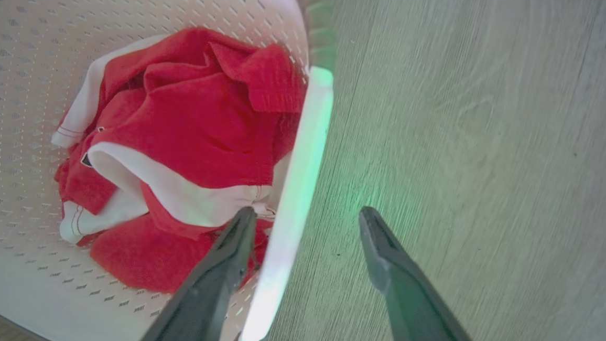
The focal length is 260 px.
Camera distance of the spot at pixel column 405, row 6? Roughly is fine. about 0.23 m
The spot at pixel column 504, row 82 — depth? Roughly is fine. about 0.22 m
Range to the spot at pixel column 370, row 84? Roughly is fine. about 0.24 m
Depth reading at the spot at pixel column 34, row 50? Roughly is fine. about 0.19 m
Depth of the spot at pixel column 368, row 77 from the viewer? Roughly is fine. about 0.24 m
